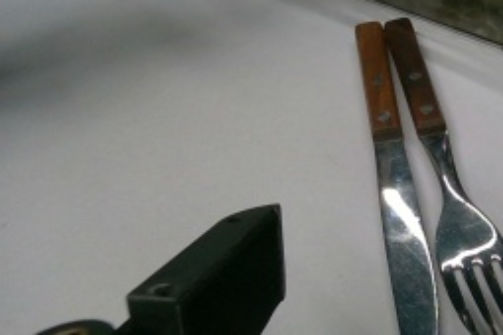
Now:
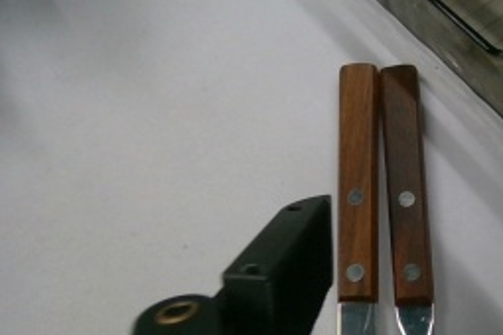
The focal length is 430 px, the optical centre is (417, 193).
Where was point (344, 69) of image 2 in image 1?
[358, 27]
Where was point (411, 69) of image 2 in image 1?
[406, 20]
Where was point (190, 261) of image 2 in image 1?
[249, 146]
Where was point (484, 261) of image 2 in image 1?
[481, 108]
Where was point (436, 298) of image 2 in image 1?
[449, 133]
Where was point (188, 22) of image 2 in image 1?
[238, 34]
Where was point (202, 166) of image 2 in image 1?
[254, 98]
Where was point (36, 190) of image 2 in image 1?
[123, 131]
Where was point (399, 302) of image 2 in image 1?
[420, 131]
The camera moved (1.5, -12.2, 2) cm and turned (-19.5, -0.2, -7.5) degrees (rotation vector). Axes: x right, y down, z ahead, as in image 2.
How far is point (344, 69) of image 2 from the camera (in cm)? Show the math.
Same point in image 1: (358, 27)
Lens distortion: small
Without the rotation = (358, 27) rotated by (19.5, 0.2, 7.5) degrees = (384, -184)
Disparity in y = -184 − 69 = -253 px
Pixels from centre = -184 − 193 = -377 px
Depth = (focal length × move down − pixels from centre × move ahead) ÷ disparity = (430 × (-12.2) − (-377) × 2) ÷ (-253) = (-5246 − (-754)) ÷ (-253) = -4492 ÷ (-253) = 17.8 cm
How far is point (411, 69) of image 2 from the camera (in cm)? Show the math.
Same point in image 1: (406, 20)
Lens distortion: small
Without the rotation = (406, 20) rotated by (19.5, 0.2, 7.5) degrees = (444, -186)
Disparity in y = -186 − 69 = -255 px
Pixels from centre = -186 − 193 = -379 px
Depth = (focal length × move down − pixels from centre × move ahead) ÷ disparity = (430 × (-12.2) − (-379) × 2) ÷ (-255) = (-5246 − (-758)) ÷ (-255) = -4488 ÷ (-255) = 17.6 cm
